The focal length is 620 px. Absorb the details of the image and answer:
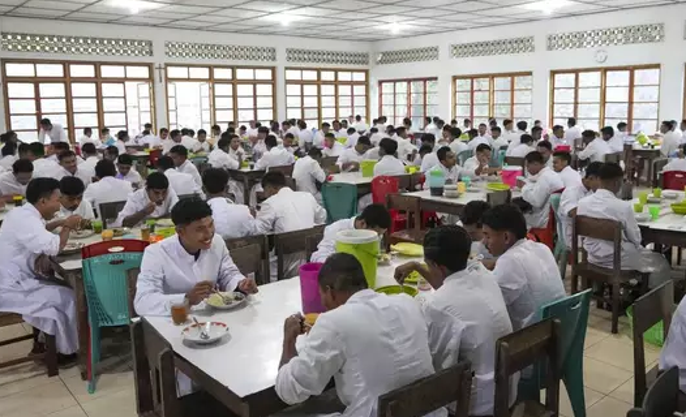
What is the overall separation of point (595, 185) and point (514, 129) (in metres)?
8.83

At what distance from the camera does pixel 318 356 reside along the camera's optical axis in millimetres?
1919

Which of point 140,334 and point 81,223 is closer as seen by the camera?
point 140,334

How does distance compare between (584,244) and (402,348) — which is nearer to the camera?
(402,348)

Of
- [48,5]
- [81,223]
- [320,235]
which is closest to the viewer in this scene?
[320,235]

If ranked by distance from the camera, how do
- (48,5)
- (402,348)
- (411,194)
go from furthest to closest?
(48,5)
(411,194)
(402,348)

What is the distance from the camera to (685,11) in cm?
1097

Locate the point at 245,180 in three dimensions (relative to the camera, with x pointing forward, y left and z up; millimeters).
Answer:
(8461, 1333, 384)

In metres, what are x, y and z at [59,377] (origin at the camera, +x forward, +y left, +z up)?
(3.84, 1.78, -1.06)

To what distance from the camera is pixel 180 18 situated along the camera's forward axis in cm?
1136

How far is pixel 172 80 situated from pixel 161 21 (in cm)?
169

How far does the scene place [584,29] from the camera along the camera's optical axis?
12258 mm

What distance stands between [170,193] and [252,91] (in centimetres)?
964

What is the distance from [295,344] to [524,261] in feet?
4.12

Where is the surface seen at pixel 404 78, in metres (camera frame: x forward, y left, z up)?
(15.67, -1.56, 3.27)

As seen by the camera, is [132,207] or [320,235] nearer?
[320,235]

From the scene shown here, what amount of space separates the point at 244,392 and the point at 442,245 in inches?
35.9

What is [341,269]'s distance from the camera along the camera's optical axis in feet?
6.93

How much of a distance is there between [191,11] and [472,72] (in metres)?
6.71

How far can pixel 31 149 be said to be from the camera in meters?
7.27

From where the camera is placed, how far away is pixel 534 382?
2602 mm

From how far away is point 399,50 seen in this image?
51.2ft

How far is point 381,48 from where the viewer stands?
16.0m
